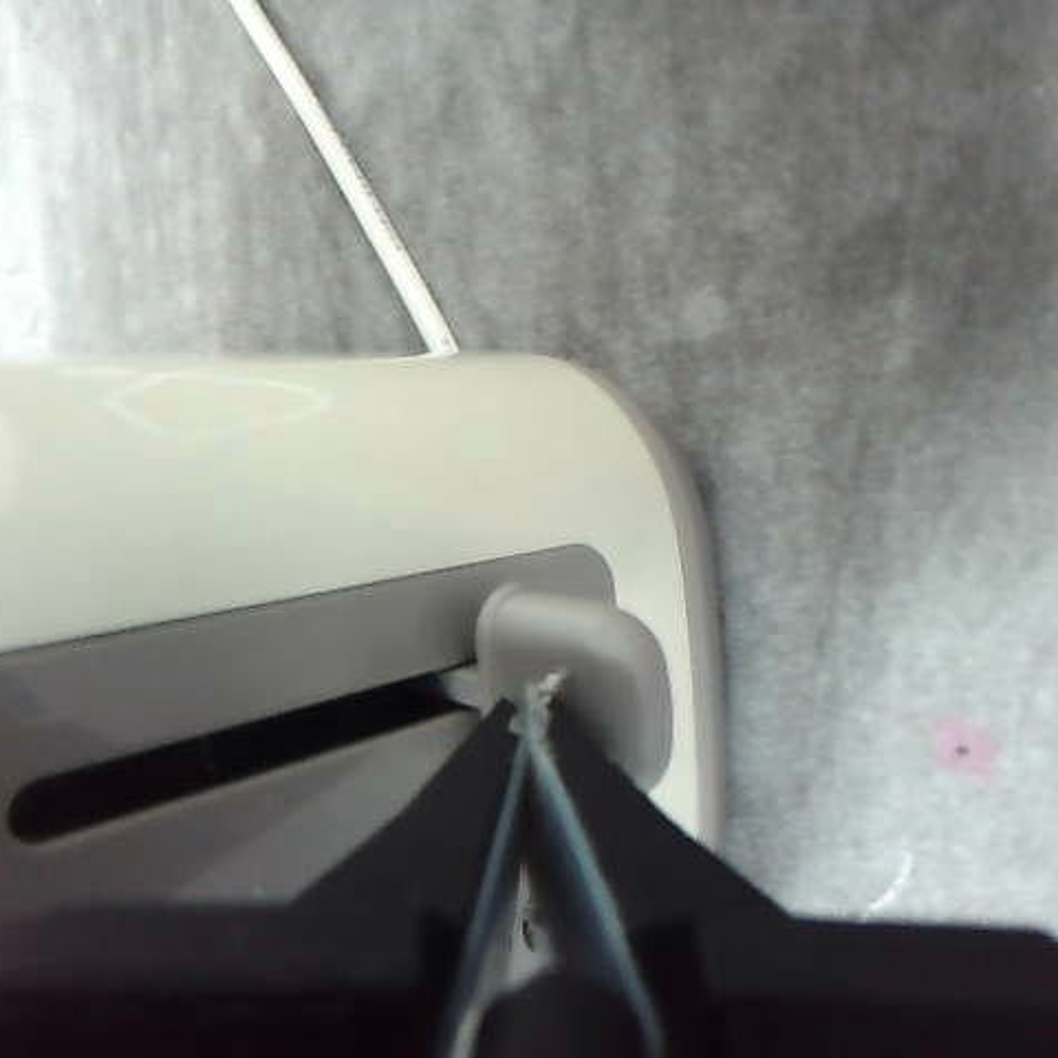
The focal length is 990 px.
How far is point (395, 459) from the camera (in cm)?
14.7
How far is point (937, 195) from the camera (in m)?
0.165
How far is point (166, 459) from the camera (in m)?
0.125
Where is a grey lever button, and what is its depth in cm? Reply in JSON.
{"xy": [585, 651], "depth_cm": 13.4}
